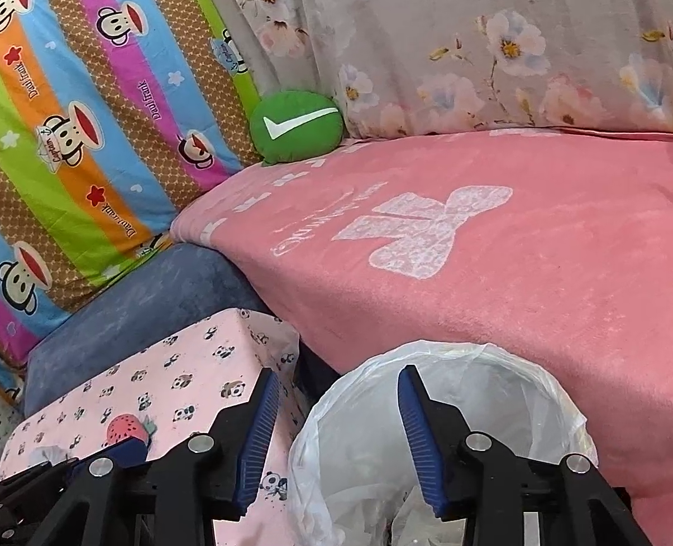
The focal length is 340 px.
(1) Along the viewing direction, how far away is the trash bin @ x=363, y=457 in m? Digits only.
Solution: 0.350
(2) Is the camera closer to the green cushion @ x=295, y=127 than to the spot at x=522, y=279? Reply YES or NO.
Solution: NO
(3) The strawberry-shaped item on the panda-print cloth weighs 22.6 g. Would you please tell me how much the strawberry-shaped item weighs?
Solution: 22.6 g
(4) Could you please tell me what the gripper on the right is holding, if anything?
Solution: Nothing
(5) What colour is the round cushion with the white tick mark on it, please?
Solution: Green
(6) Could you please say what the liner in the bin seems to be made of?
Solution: Thin plastic
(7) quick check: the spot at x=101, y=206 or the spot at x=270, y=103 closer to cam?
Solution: spot at x=101, y=206
